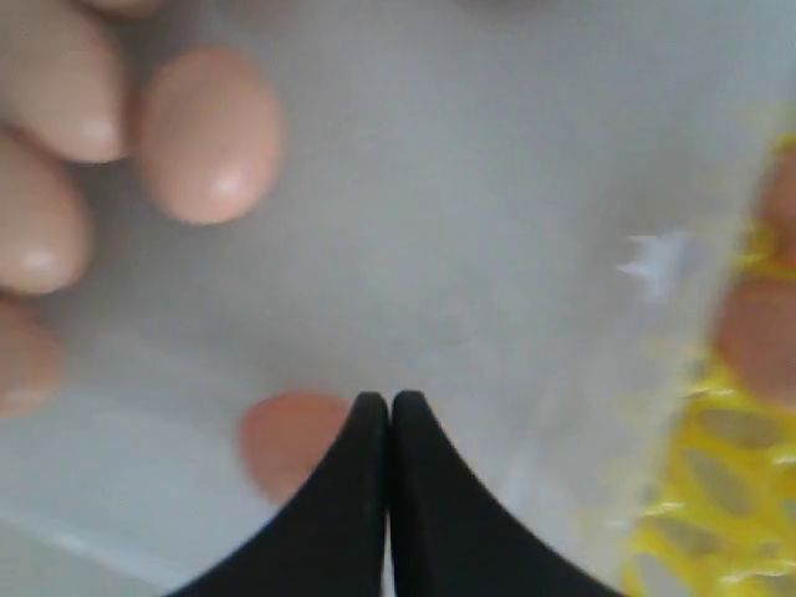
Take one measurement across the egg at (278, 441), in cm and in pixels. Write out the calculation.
Real size ~ 3.7 cm
Edges: (252, 477), (314, 393)
Apparent size = sqrt((314 - 252)**2 + (477 - 393)**2) = 104 px
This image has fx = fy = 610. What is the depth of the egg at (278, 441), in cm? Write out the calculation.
Distance = focal length * real size / apparent size = 610 * 3.7 / 104 = 21.7 cm
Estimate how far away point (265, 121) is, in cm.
18.8
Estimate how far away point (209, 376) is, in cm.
23.0
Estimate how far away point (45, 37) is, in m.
0.175
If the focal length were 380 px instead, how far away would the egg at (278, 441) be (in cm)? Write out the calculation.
Distance = focal length * real size / apparent size = 380 * 3.7 / 104 = 13.5 cm
